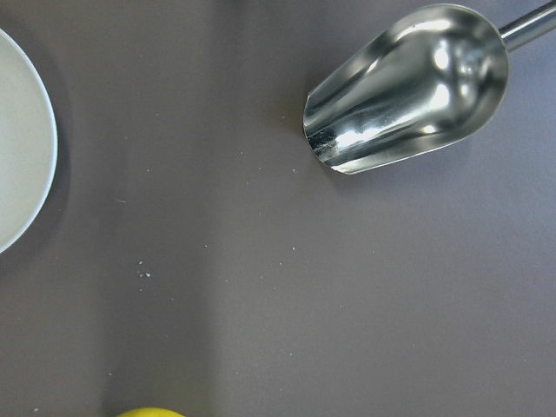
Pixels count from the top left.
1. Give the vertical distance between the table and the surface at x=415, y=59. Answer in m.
0.03 metres
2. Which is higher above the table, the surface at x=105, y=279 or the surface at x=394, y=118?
the surface at x=394, y=118
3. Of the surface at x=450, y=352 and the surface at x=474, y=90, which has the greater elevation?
the surface at x=474, y=90
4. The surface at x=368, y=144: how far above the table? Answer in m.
0.02 metres
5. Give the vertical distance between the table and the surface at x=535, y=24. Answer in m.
0.05 metres
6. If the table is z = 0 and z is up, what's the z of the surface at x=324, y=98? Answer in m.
0.02 metres
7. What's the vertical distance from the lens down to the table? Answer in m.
0.32 metres
